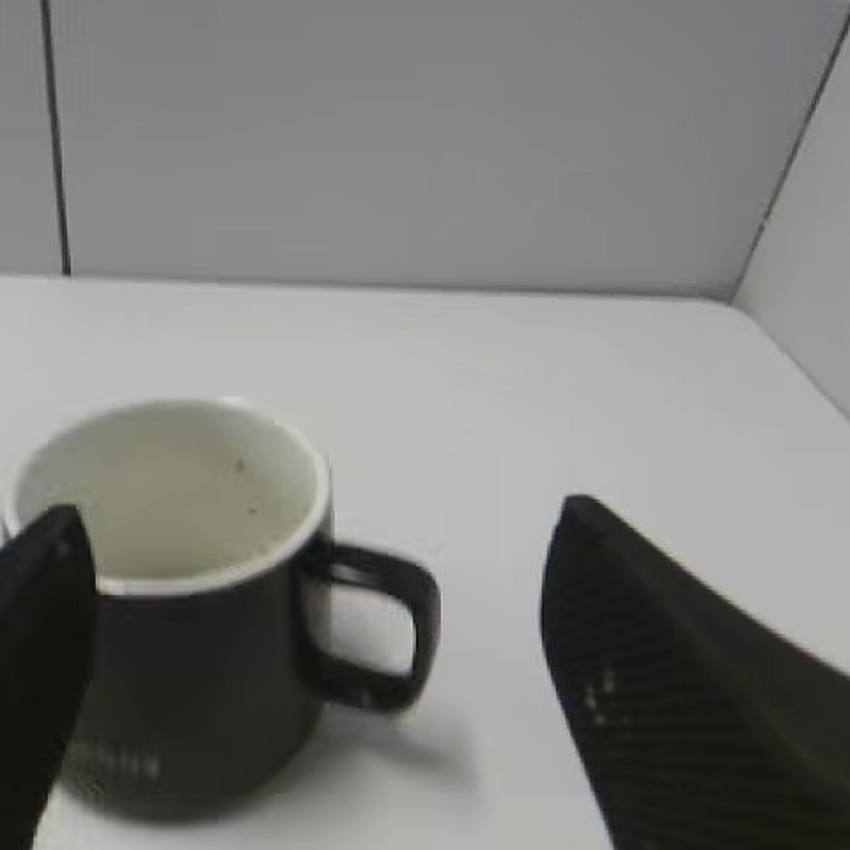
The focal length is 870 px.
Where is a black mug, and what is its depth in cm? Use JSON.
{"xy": [181, 602], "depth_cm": 18.8}
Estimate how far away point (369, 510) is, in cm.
34.3
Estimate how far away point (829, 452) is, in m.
0.40
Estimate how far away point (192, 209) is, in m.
0.47
